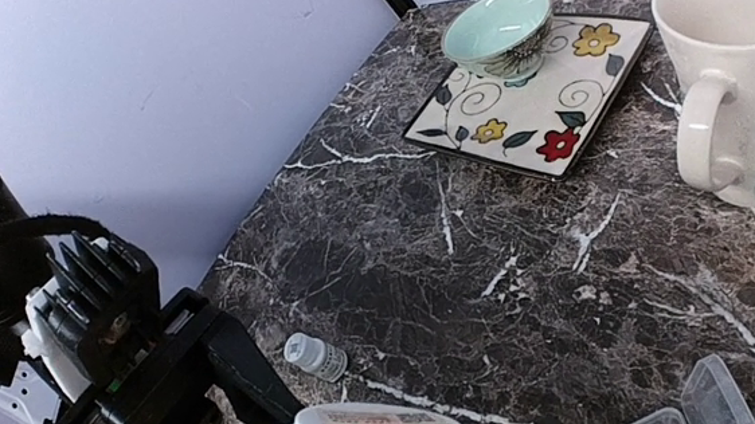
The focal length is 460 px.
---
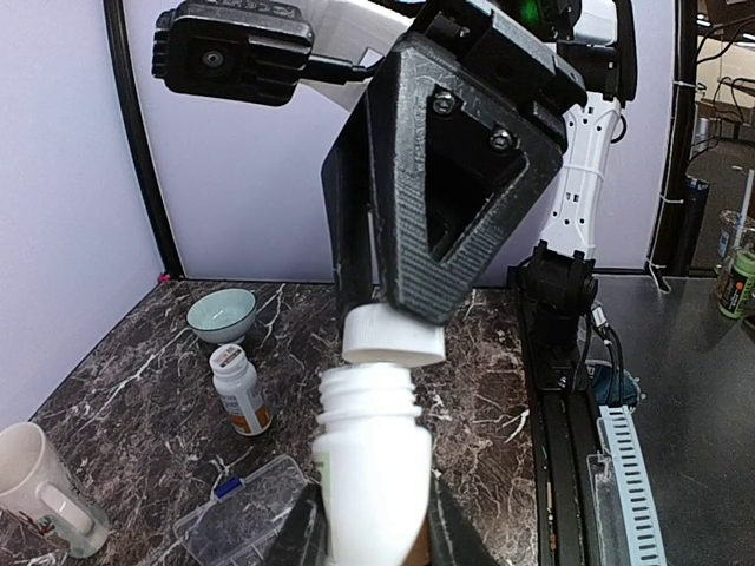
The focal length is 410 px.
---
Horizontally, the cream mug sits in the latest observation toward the left.
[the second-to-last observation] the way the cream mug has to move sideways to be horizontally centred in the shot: left.
